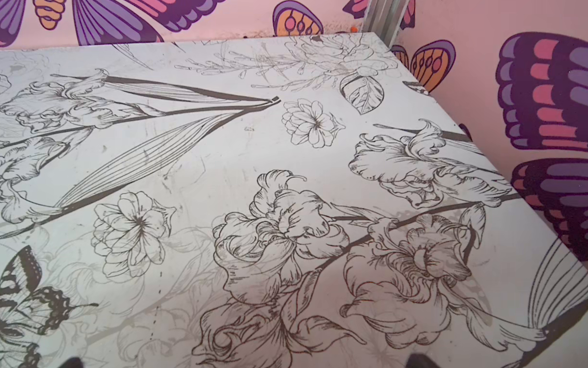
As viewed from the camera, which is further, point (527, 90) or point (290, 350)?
point (527, 90)

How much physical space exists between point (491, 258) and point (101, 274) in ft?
0.84

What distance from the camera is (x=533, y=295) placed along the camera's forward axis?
0.23 meters

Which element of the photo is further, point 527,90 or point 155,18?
point 155,18

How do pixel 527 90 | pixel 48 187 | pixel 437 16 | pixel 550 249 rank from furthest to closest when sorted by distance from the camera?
pixel 437 16
pixel 527 90
pixel 550 249
pixel 48 187

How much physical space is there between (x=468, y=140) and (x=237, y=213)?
22.9 centimetres

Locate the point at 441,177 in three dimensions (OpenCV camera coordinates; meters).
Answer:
(0.117, -0.004, 0.289)

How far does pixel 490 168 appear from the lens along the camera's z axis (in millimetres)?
306

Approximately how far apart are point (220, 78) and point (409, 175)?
0.668 ft

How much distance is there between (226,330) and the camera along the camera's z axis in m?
0.18

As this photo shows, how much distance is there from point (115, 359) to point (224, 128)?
0.619ft

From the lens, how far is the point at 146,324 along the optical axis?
16.9cm

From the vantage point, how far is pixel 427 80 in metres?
0.43

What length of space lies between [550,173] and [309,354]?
26.4 cm

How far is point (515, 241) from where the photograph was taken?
0.26m

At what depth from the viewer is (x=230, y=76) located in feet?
1.12

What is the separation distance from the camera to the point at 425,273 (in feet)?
0.74

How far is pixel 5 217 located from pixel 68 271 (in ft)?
0.22

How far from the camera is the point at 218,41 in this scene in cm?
38.5

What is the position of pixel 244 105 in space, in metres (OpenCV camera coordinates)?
(-0.051, -0.071, 0.314)

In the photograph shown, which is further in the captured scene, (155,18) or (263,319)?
(155,18)

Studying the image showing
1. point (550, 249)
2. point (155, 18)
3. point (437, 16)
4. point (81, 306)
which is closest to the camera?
point (81, 306)

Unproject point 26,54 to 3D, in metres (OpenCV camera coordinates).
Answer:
(-0.291, -0.131, 0.316)
